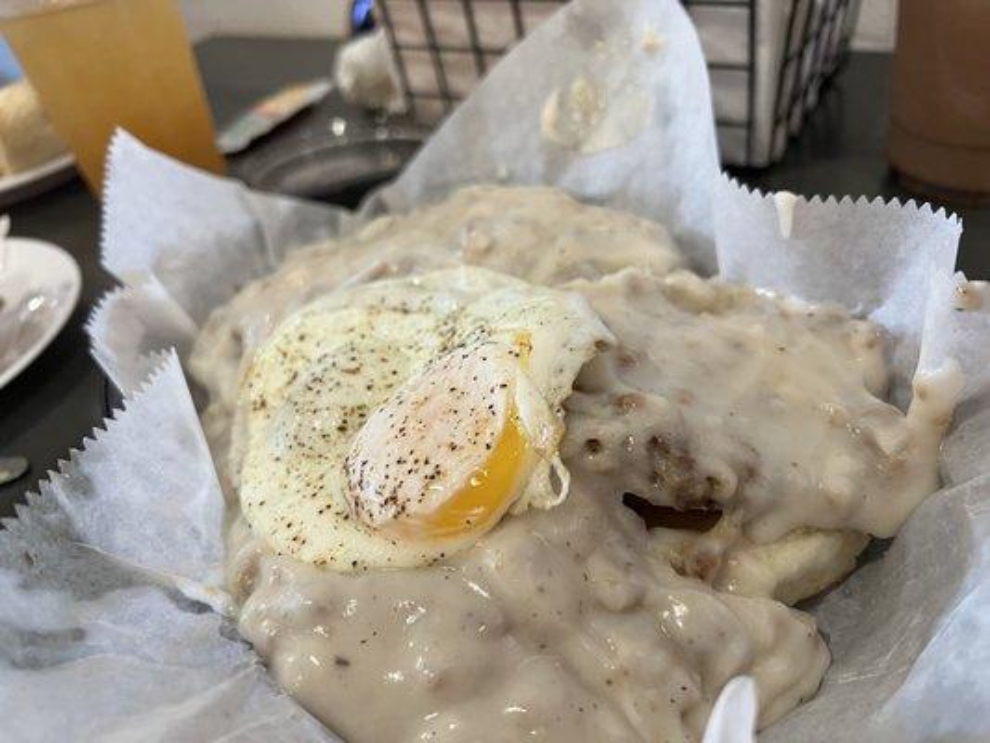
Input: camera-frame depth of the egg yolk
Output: 345 mm
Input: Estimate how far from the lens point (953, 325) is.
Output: 371 mm
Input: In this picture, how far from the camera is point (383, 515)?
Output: 347 mm
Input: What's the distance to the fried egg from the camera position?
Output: 359 mm
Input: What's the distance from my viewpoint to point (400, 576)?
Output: 345 mm
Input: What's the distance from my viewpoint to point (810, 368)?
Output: 392 mm
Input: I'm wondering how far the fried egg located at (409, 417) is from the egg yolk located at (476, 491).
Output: 27 mm
